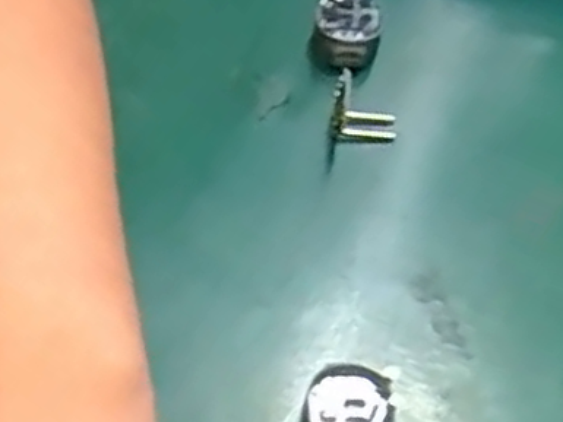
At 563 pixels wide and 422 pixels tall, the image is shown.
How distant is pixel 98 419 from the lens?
0.223 metres

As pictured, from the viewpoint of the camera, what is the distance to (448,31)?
38.3 centimetres

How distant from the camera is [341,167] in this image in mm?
341

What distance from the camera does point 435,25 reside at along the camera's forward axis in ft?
1.269

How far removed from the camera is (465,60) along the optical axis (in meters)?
0.380

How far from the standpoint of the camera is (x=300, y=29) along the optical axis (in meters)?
0.417

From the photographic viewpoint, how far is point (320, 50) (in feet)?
1.165

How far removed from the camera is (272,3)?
419 mm
